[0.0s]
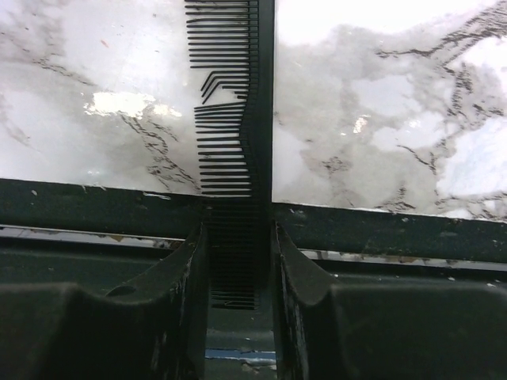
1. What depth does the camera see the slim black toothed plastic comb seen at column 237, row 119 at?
113 millimeters
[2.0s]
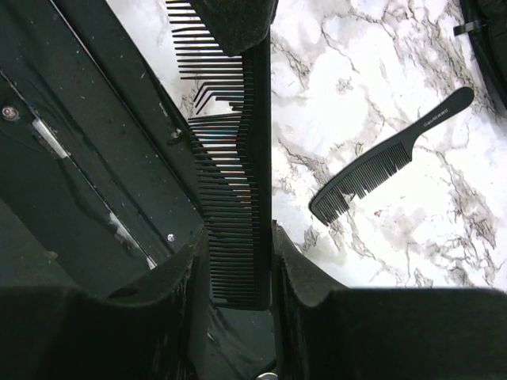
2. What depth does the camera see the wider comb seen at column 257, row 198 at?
127 millimeters
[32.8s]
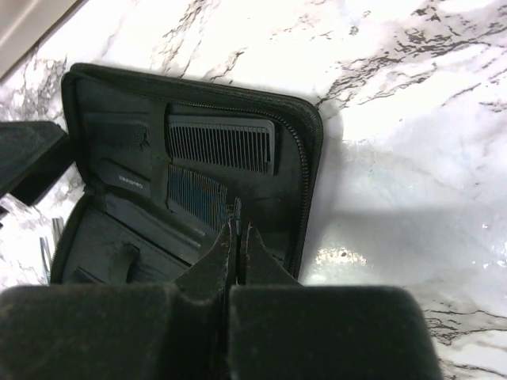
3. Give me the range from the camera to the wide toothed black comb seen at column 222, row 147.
176 millimeters
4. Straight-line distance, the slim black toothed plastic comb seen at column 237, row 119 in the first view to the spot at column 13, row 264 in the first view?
124 millimeters
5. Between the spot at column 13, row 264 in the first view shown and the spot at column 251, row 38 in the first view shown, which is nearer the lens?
the spot at column 251, row 38 in the first view shown
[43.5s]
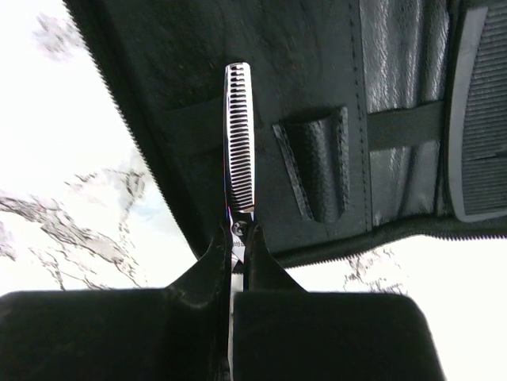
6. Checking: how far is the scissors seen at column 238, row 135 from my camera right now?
124 millimeters
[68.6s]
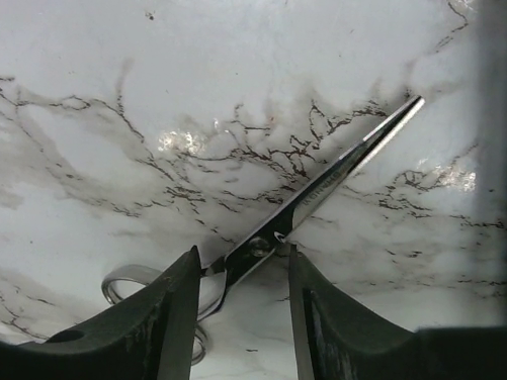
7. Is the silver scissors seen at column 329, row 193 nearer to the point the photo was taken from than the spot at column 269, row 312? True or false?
true
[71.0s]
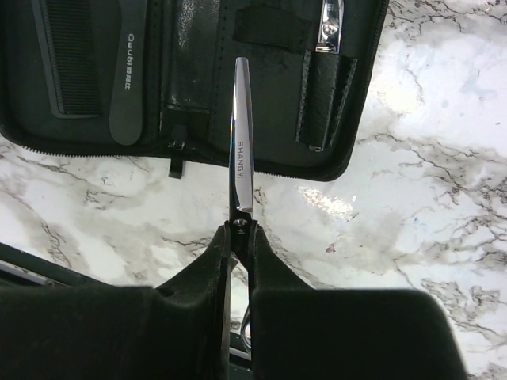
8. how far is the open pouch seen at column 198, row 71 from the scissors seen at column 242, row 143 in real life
79 millimeters
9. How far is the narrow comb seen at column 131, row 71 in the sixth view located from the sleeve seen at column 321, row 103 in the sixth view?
112 millimeters
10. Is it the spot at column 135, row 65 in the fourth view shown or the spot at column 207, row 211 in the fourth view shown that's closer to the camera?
the spot at column 135, row 65 in the fourth view shown
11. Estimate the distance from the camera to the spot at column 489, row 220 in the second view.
340 millimeters
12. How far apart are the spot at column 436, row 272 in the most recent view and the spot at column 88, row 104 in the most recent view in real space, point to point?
273 millimeters
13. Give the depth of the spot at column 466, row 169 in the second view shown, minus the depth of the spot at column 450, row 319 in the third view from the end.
95 millimeters
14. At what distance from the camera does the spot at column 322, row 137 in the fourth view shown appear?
125 millimeters
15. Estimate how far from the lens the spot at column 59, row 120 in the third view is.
306 millimeters
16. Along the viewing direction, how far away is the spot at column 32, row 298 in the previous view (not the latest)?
184 millimeters
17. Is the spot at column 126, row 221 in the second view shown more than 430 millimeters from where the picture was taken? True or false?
false
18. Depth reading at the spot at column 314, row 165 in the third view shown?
155 millimeters
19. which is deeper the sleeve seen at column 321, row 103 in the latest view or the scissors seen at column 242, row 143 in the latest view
the sleeve
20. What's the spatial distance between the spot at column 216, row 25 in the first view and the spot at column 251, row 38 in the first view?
12 millimeters
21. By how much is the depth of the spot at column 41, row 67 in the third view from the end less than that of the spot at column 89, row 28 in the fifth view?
20 millimeters
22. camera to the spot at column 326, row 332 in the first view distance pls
34 millimeters
